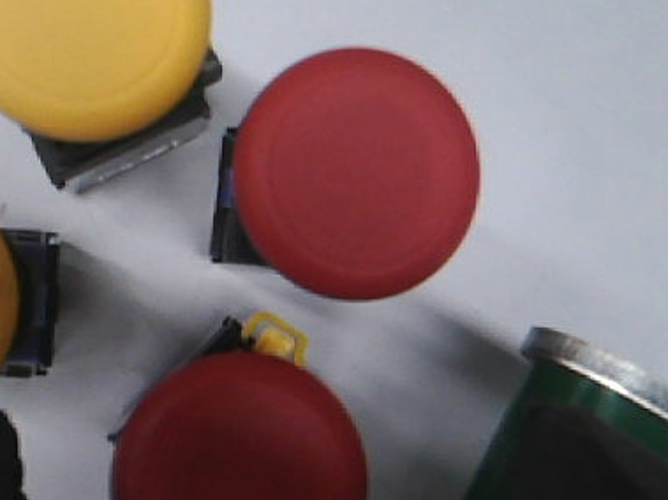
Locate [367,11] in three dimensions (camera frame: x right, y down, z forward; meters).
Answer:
(0.008, -0.057, 0.210)

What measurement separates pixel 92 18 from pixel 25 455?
0.11m

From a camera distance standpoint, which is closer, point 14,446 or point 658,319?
point 14,446

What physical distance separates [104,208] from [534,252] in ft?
0.34

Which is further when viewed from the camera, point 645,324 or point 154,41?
point 645,324

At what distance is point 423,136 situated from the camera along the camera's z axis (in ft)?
0.43

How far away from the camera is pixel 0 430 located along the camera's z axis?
113 millimetres

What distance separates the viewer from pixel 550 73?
219 millimetres

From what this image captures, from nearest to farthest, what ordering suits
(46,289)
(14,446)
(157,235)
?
1. (14,446)
2. (46,289)
3. (157,235)

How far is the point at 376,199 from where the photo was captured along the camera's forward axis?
0.13 metres

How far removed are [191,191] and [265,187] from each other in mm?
77

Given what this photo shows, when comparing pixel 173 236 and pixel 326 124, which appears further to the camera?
pixel 173 236

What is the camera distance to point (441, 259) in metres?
0.13

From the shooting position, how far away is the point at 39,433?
0.19m

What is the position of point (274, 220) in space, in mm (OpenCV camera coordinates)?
(-9, -4, 127)

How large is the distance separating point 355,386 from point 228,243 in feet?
0.18

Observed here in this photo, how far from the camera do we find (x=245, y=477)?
0.12 m

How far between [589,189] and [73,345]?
0.13 meters

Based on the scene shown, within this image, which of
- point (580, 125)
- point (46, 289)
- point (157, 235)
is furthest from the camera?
point (580, 125)

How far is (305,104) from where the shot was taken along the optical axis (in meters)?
0.13

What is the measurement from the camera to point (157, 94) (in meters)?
0.13

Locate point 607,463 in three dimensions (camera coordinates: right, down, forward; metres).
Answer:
(0.030, 0.024, 0.099)

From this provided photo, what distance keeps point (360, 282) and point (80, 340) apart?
9.0 centimetres
